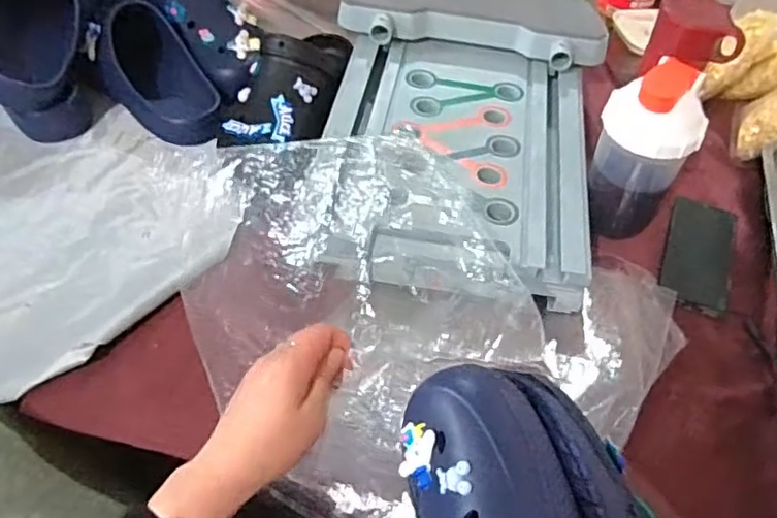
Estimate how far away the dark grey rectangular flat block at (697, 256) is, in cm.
71.8
